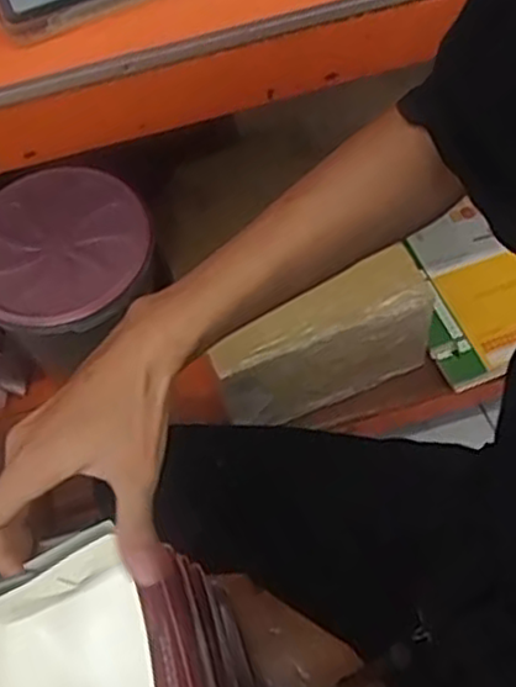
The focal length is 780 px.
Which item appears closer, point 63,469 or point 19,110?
point 63,469

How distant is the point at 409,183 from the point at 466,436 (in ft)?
2.515

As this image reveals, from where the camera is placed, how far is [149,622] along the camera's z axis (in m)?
0.418

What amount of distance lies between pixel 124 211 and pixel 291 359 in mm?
286

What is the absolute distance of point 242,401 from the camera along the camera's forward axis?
0.989 meters

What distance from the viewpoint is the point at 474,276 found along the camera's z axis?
111.7 centimetres

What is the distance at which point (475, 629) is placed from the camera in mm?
476

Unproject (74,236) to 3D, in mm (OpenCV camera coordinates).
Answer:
(-237, -139, 992)

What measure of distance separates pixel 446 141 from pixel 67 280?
0.611 metres

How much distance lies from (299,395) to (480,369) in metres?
0.257

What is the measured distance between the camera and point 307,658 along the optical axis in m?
0.652

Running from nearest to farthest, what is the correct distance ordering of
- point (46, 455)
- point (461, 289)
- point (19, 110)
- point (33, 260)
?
point (46, 455) → point (19, 110) → point (33, 260) → point (461, 289)

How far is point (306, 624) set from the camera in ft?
2.202

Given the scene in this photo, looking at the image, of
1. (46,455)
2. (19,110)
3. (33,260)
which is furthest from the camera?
(33,260)

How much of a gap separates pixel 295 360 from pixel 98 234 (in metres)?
0.297

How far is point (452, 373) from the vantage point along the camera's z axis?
1.093 metres

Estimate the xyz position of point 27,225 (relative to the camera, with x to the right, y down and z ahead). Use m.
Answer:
(-0.303, -0.156, 1.004)

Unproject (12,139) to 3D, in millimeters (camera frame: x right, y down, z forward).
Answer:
(-179, -148, 549)

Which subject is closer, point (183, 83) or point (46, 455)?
point (46, 455)

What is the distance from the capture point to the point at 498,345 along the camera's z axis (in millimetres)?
1088

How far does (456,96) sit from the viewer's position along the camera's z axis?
0.435 meters

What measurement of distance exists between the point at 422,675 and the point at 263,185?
678mm
